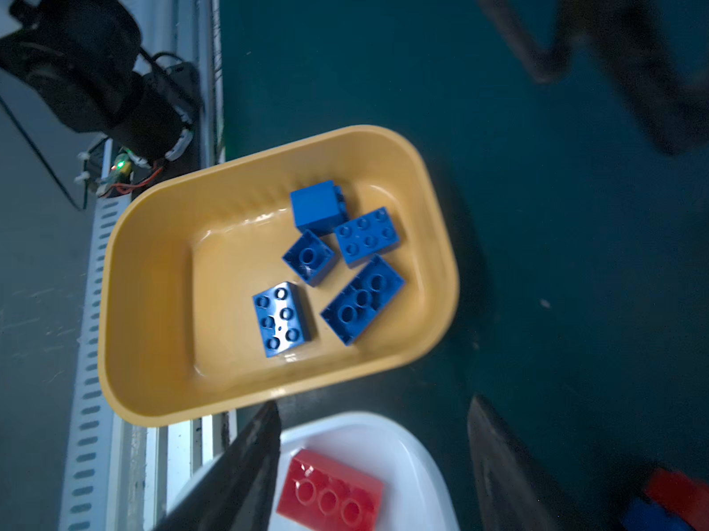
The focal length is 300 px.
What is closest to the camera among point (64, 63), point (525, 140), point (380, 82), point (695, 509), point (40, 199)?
point (695, 509)

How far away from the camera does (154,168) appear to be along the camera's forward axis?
1.011ft

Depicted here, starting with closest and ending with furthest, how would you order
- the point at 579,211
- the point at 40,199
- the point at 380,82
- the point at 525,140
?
the point at 579,211 → the point at 525,140 → the point at 380,82 → the point at 40,199

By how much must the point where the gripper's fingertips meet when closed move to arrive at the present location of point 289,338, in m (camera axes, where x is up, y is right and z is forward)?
(-0.008, -0.053, 0.139)

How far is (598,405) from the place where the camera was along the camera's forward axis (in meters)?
0.210

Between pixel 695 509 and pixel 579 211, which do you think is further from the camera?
pixel 579 211

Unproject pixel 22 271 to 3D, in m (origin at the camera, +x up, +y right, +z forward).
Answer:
(-0.005, -0.344, 0.327)

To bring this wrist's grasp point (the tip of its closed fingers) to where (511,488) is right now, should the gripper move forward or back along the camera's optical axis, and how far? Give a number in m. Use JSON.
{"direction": "back", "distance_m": 0.030}

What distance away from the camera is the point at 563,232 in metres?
0.241

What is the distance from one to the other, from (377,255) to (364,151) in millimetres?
80

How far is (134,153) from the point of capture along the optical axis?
0.304 meters

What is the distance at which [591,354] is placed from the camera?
0.715 feet

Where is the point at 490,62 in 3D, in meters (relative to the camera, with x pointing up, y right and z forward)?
(0.201, 0.143, 0.293)

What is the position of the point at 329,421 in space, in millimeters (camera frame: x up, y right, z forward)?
(-83, -14, 178)

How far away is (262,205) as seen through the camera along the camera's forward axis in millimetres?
279

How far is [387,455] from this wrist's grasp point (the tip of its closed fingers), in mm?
147

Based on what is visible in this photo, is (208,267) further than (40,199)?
No

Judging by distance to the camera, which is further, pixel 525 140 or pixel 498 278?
pixel 525 140

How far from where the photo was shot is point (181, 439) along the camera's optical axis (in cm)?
25.7

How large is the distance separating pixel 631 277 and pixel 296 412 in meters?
0.280

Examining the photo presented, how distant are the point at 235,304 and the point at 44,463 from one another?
0.193 metres

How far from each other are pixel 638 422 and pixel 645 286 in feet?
0.302

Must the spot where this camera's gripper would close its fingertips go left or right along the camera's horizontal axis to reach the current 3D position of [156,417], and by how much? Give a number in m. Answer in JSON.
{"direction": "left", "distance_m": 0.125}

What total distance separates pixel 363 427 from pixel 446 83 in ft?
0.997

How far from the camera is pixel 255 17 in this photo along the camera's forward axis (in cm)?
37.0

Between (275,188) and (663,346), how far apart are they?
0.321m

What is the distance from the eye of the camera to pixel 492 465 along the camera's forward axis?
0.077m
